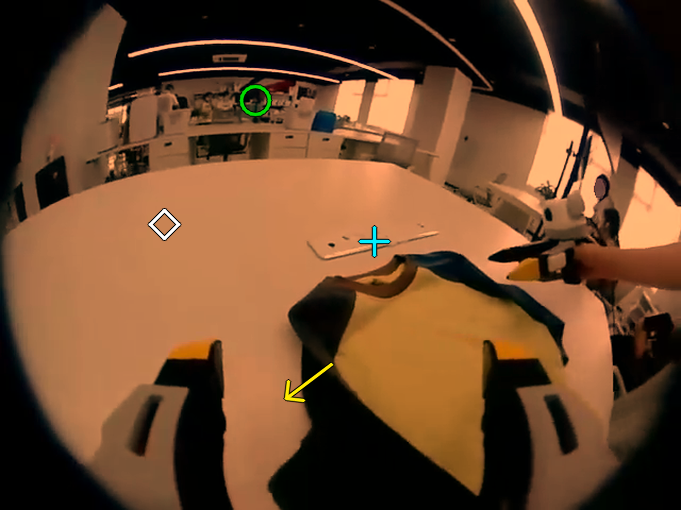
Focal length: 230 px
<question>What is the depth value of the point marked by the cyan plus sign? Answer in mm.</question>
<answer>It's about 383mm away.</answer>
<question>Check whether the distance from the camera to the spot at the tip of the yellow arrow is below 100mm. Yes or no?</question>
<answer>no</answer>
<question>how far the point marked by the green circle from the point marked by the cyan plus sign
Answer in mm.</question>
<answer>6148mm</answer>
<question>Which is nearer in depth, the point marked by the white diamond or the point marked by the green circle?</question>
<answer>the point marked by the white diamond</answer>
